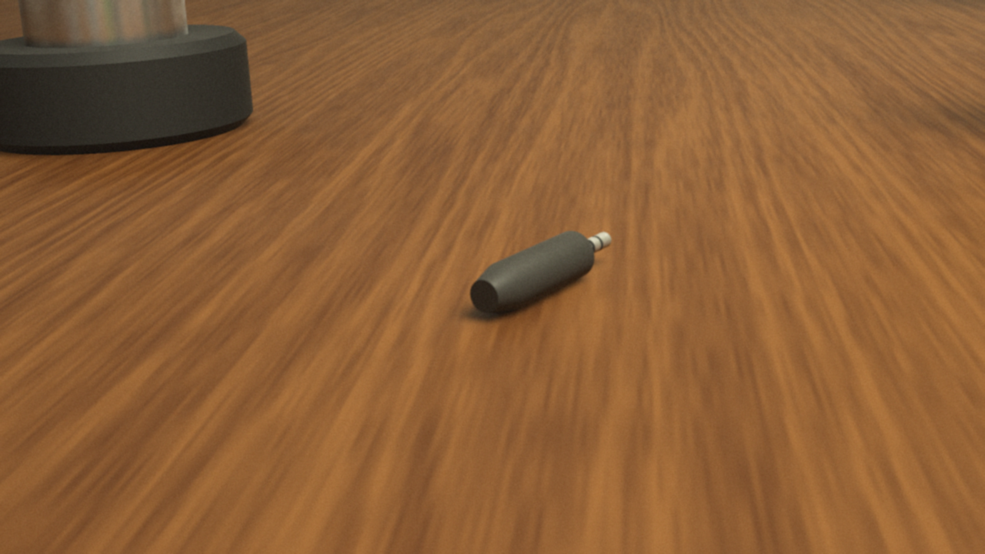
What's the camera depth reading for point (316, 404)? Roughly is fine. Answer in a sentence.
Answer:
Looking through the camera, point (316, 404) is about 23 centimetres away.
What's the camera depth reading for the plug located at (535, 271)? Roughly is fine. Answer in a sentence.
Answer:
Looking through the camera, the plug located at (535, 271) is about 27 centimetres away.
What's the camera depth reading for point (188, 8)? Roughly is fine. Answer in a sentence.
Answer:
Looking through the camera, point (188, 8) is about 109 centimetres away.
What's the camera depth reading for point (265, 94)? Roughly is fine. Answer in a sentence.
Answer:
Looking through the camera, point (265, 94) is about 59 centimetres away.
What's the camera depth reading for point (27, 15)? Roughly is fine. Answer in a sentence.
Answer:
Looking through the camera, point (27, 15) is about 48 centimetres away.
What's the camera depth reading for point (611, 401)? Roughly is fine. Answer in a sentence.
Answer:
Looking through the camera, point (611, 401) is about 22 centimetres away.
Which is farther from the spot the photo was taken from, point (253, 77) or point (228, 398)? Answer in a sentence.
Answer:
Of point (253, 77) and point (228, 398), the more distant from the viewpoint is point (253, 77).
